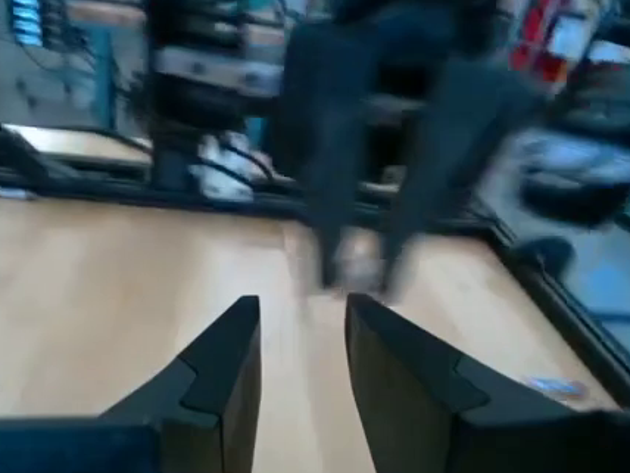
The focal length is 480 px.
1. i need the depth for pixel [515, 323]
Round it. Tell me briefly.
Pixel [515, 323] is at a depth of 0.46 m.
2. Report the depth value at pixel [548, 265]. Round it. Tell me briefly.
Pixel [548, 265] has a depth from the camera of 0.54 m.
3. Find the distance between pixel [11, 308] and pixel [87, 255]. Round it. Tell me briefly.
Measured in 3D, the distance from pixel [11, 308] to pixel [87, 255] is 0.09 m.
4. Of pixel [87, 255] and pixel [302, 397], which has the smaller depth? Tell me briefly.
Of pixel [87, 255] and pixel [302, 397], the camera is closer to pixel [302, 397].
5. How far back from the lens is pixel [33, 198]? Round it. Tell me briefly.
In camera coordinates, pixel [33, 198] has a depth of 0.48 m.
6. Work out whether pixel [348, 93] or pixel [11, 308] is the more distant one. Tell me briefly.
Between pixel [348, 93] and pixel [11, 308], the one lying at greater depth is pixel [11, 308].
